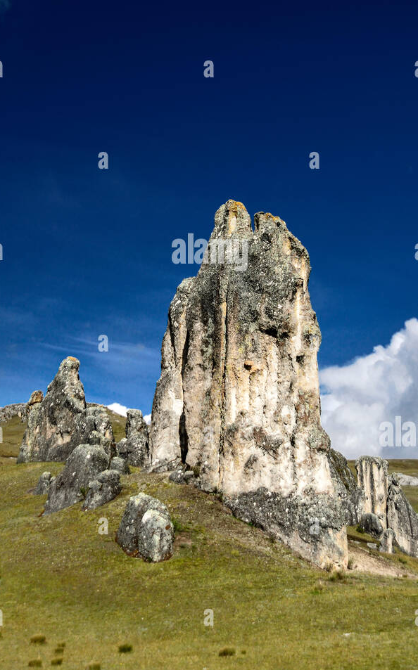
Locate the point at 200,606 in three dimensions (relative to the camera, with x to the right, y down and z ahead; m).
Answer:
(-0.41, 14.09, 30.05)

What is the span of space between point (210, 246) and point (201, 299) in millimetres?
5247

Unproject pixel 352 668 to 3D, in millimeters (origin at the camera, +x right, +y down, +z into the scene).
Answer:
(4762, 11023, 19319)

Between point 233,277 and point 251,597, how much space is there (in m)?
25.3

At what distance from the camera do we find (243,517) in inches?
1660

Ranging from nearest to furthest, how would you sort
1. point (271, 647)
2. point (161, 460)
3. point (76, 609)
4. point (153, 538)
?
point (271, 647) → point (76, 609) → point (153, 538) → point (161, 460)

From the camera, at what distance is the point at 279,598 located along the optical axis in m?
31.0

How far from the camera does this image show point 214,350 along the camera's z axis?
5008 centimetres

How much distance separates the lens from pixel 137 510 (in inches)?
1519

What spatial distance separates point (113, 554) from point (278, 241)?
27.7 metres

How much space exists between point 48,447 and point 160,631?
43155 mm

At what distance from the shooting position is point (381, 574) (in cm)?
4175

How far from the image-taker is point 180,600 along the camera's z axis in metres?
30.9

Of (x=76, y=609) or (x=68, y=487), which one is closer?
(x=76, y=609)

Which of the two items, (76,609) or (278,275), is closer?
(76,609)

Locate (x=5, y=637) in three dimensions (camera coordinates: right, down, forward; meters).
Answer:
(-9.04, 13.41, 25.82)

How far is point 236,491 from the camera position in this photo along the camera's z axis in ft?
143

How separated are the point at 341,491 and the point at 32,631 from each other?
81.2 feet

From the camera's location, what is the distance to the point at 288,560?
3744 cm

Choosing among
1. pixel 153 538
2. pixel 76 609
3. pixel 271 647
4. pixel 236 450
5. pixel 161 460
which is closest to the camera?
pixel 271 647

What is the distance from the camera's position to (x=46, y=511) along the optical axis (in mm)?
45252

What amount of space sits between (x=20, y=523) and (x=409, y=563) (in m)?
34.8
